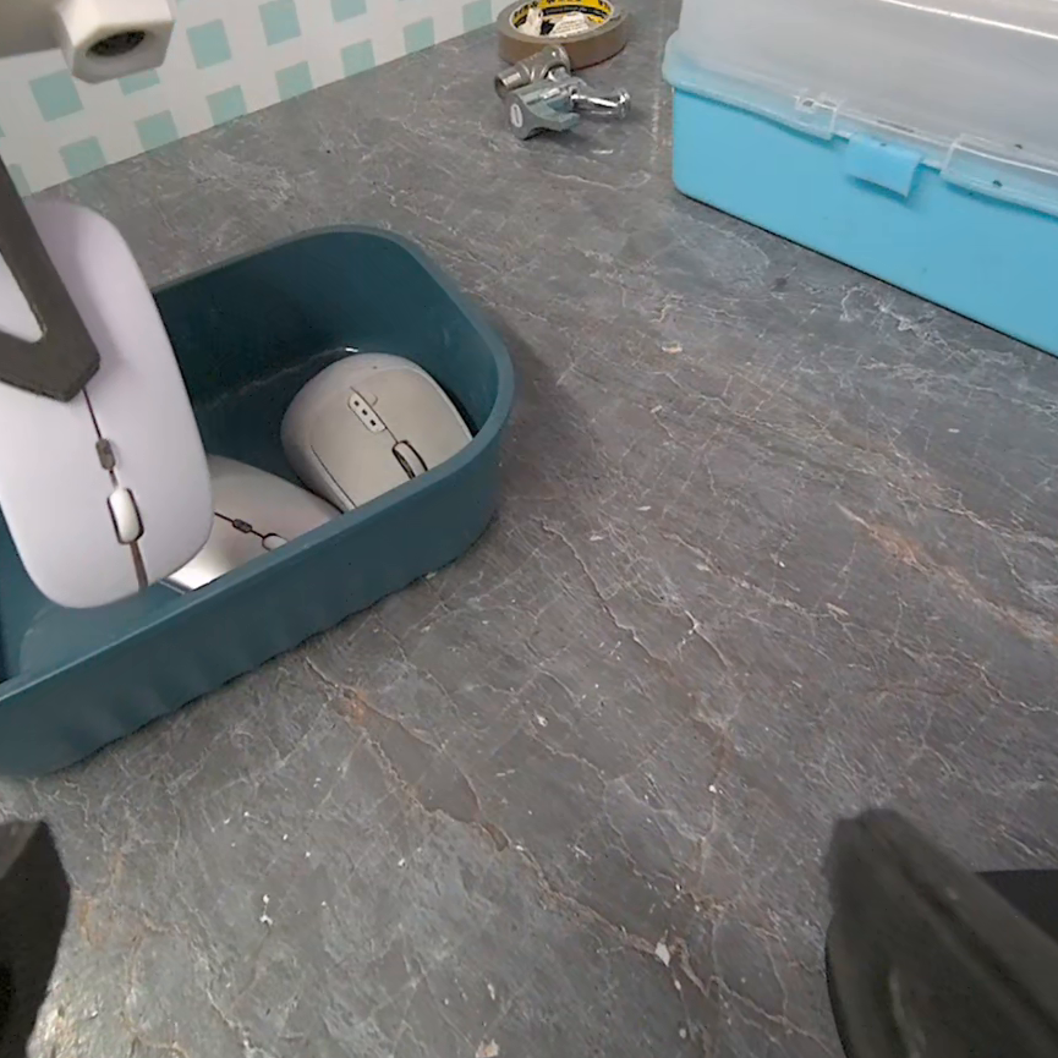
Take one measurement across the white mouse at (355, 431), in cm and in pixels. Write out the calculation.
Actual size ~ 6.7 cm
Edges: (293, 469), (437, 382)
Size in the image = sqrt((437 - 293)**2 + (469 - 382)**2) = 168 px
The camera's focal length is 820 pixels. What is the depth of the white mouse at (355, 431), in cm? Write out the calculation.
Depth = focal length * actual size / size in the image = 820 * 6.7 / 168 = 32.7 cm
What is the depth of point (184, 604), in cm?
25.1
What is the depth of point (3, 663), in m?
0.319
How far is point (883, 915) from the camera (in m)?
0.086
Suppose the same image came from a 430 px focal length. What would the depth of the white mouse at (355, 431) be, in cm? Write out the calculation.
Depth = focal length * actual size / size in the image = 430 * 6.7 / 168 = 17.1 cm
